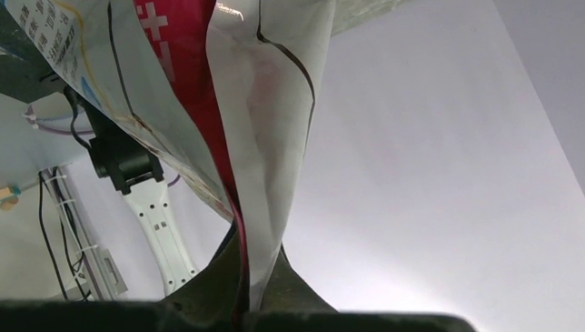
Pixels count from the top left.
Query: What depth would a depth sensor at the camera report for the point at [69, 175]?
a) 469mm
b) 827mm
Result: b
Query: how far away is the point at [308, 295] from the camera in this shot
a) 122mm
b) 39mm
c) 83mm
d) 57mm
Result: c
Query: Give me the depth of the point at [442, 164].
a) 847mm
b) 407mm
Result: a
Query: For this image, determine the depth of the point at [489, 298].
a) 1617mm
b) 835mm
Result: b
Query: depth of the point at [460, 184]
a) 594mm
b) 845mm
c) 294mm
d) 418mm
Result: b
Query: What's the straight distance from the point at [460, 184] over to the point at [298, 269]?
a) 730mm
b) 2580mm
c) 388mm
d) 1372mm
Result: c
